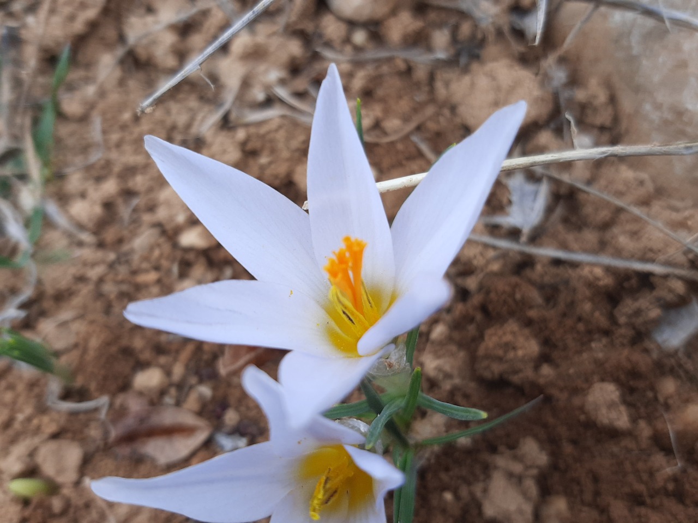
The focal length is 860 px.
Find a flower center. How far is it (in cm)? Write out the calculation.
Pixel: (349, 295)
Endpoints: (347, 236), (353, 352)
Span in pixels = √((353 - 347)² + (352 - 236)²) = 116 px
Physical span ≈ 1.5 cm
Distance from the camera = focal length × physical span / span in pixels = 860 × 1.5 / 116 = 11.1 cm
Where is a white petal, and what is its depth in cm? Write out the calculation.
Pixel: (346, 189)
Endpoints: (329, 68), (385, 300)
Span in pixels = √((385 - 329)² + (300 - 68)²) = 239 px
Physical span ≈ 3.0 cm
Distance from the camera = focal length × physical span / span in pixels = 860 × 3.0 / 239 = 10.8 cm
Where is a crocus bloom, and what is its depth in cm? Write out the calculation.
Pixel: (326, 251)
Endpoints: (133, 321), (524, 112)
Span in pixels = √((524 - 133)² + (321 - 112)²) = 443 px
Physical span ≈ 5.5 cm
Distance from the camera = focal length × physical span / span in pixels = 860 × 5.5 / 443 = 10.7 cm
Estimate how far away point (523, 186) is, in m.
0.148
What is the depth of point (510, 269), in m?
0.142
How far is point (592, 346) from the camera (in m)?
0.132
